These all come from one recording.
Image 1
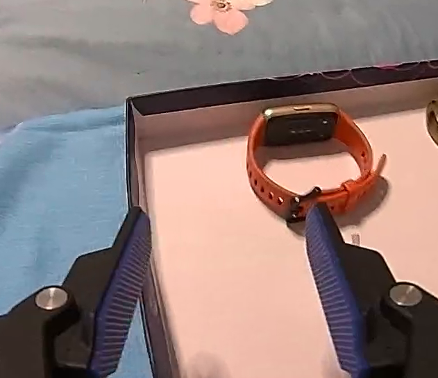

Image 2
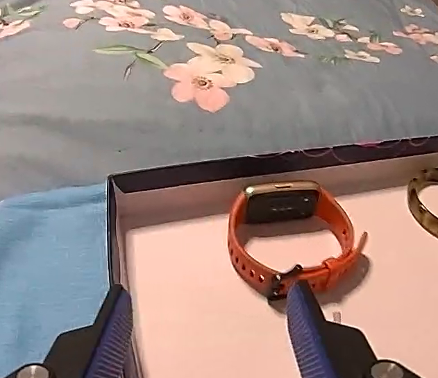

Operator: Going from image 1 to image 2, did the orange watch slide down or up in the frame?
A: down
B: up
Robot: A
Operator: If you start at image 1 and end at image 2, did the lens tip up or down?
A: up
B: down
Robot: A
